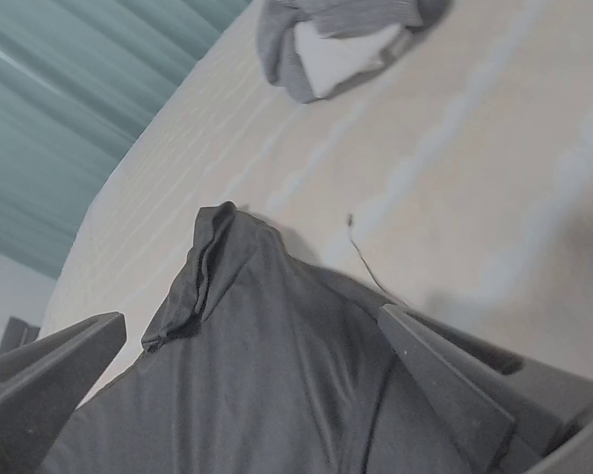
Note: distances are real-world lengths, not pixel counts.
Please determine how far apart point column 106, row 42 and point column 404, row 164 are. No need to be exact.
Answer:
Approx. 1.50 m
Estimate the distance between the camera and point column 450, row 23. No need to be exact.
Answer:
Approx. 0.17 m
Estimate the distance between the camera and point column 318, row 300. No need to be exact.
Answer:
Approx. 0.15 m
